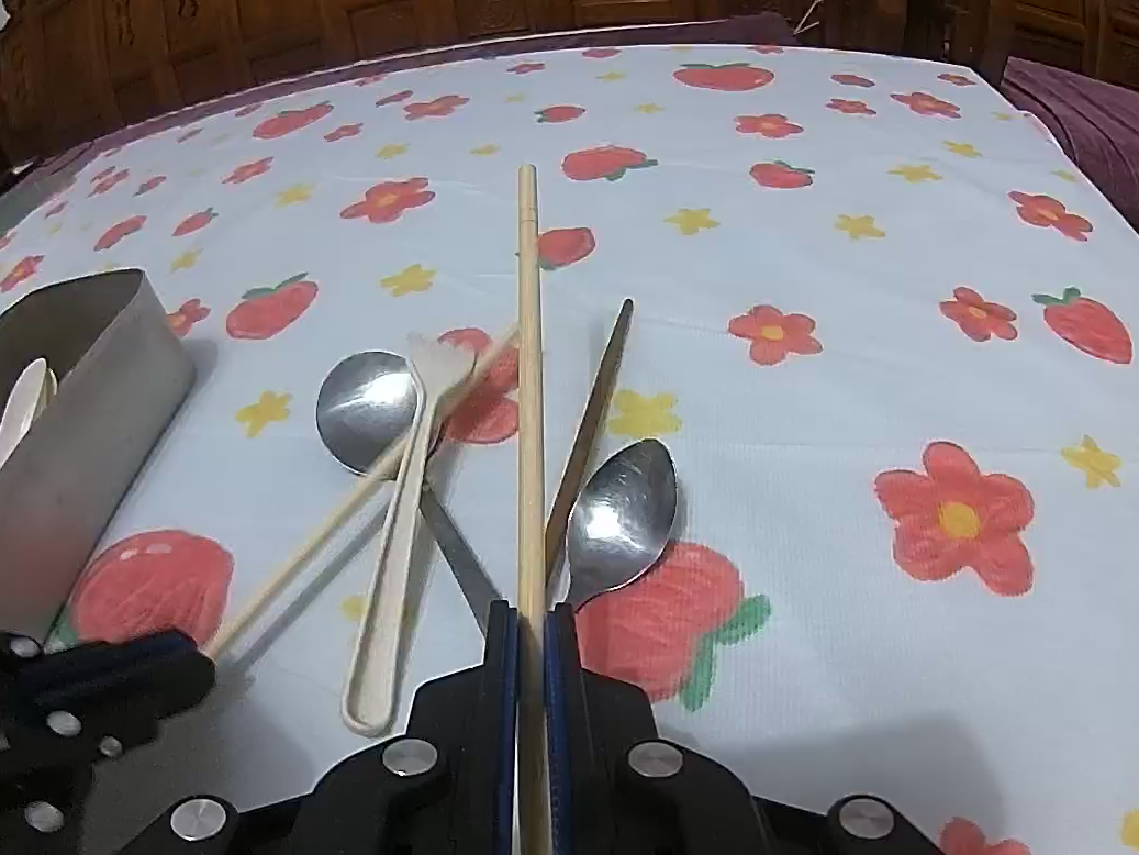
How much is the width of the small steel spoon at x=622, y=518? Reply in plain English.
A gripper closing on the small steel spoon at x=622, y=518 needs an opening of about 28 millimetres.
Figure out whether the small steel spoon at x=622, y=518 or the long pale chopstick at x=383, y=468 is nearer the camera. Reply in plain English.
Between the long pale chopstick at x=383, y=468 and the small steel spoon at x=622, y=518, the lens is nearest to the small steel spoon.
How far from the small steel spoon at x=622, y=518 is the long pale chopstick at x=383, y=468? Reply in plain English.
The estimated distance from the small steel spoon at x=622, y=518 to the long pale chopstick at x=383, y=468 is 81 millimetres.
